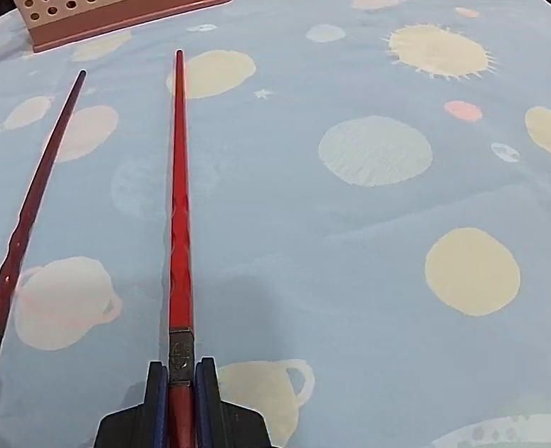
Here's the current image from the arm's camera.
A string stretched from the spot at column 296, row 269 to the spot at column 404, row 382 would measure 5.3 cm.
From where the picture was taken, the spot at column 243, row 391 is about 12.1 cm away.
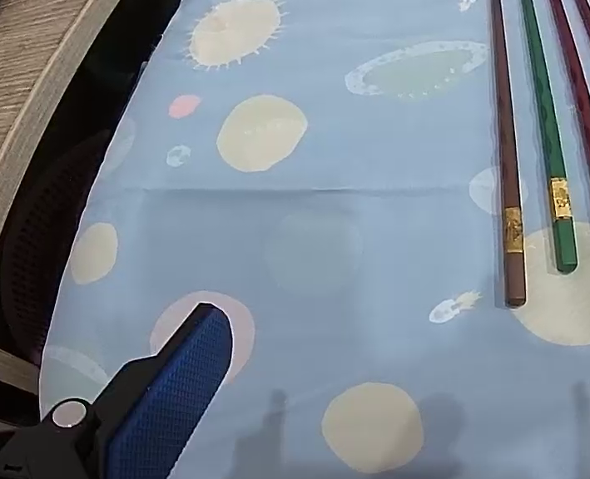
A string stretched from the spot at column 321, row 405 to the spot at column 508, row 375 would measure 6.9 cm.
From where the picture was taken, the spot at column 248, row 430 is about 19.0 cm away.
